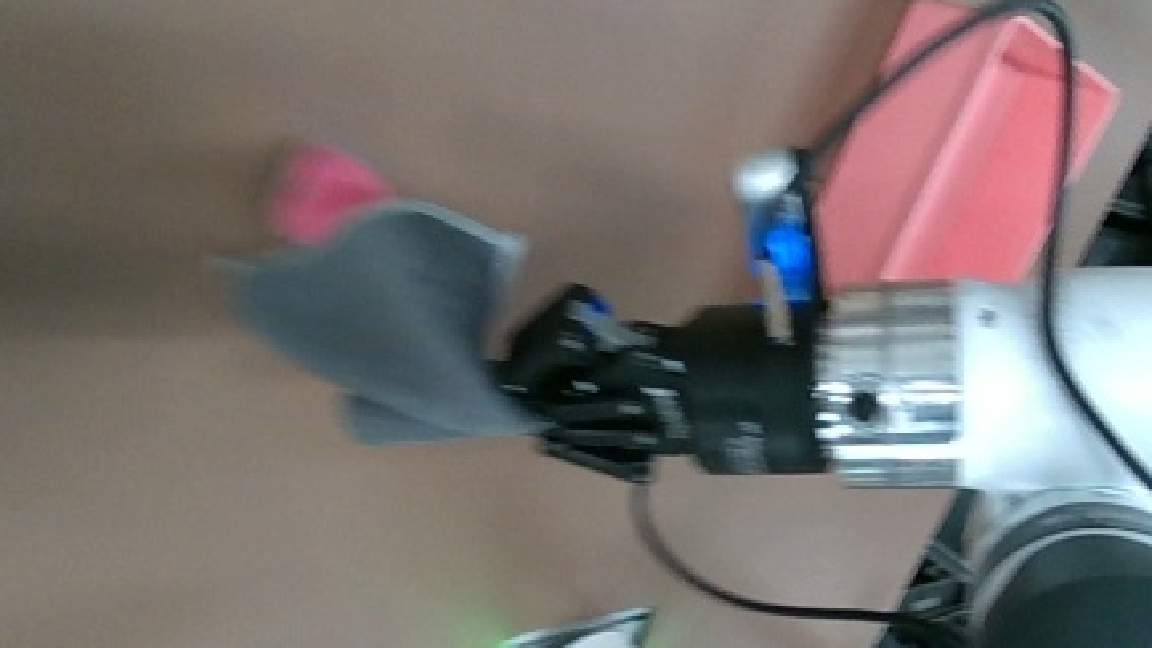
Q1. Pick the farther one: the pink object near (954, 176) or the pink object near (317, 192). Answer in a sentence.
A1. Between the pink object near (954, 176) and the pink object near (317, 192), the object deeper in the scene is the pink object near (954, 176).

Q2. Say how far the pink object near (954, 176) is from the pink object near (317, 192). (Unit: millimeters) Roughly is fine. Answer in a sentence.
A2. In the real scene, the pink object near (954, 176) and the pink object near (317, 192) are separated by 697 mm, point to point.

